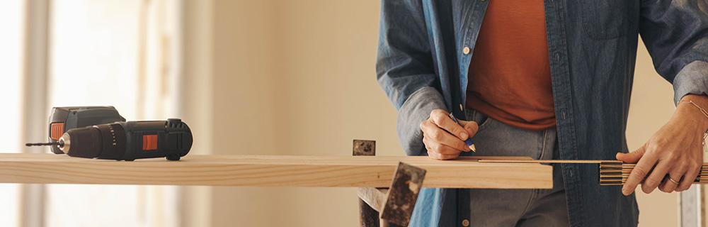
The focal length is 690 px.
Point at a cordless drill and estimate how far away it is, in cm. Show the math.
Location: (127, 140)
Edges: (26, 144), (190, 138)
Apparent span = √((190 − 26)² + (144 − 138)²) = 164 px
Actual span ≈ 26.0 cm
Distance = focal length × actual span ÷ apparent span = 690 × 26.0 ÷ 164 = 109.4 cm
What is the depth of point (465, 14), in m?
1.43
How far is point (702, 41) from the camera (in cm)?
127.3
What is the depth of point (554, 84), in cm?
136.9
